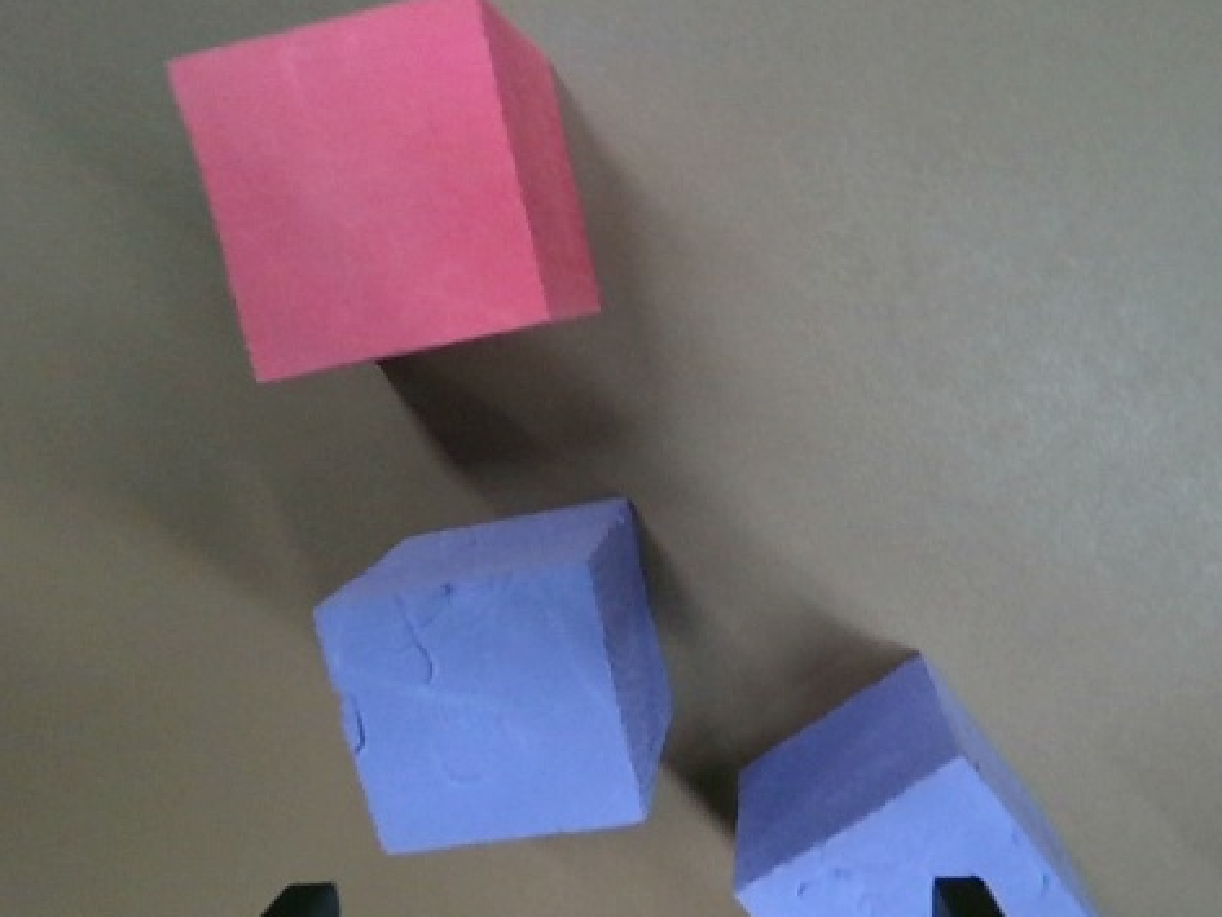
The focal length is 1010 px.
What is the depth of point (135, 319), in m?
0.249
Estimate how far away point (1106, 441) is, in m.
0.244
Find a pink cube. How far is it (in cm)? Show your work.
Pixel: (379, 148)
Edge pixels: (347, 15), (421, 349)
Size in the image = √((421 - 347)² + (349 - 15)²) = 342 px
Actual size ≈ 5.9 cm
Depth = focal length · actual size / size in the image = 1010 · 5.9 / 342 = 17.4 cm
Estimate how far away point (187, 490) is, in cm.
25.9
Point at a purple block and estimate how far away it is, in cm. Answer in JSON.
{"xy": [891, 796], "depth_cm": 20.8}
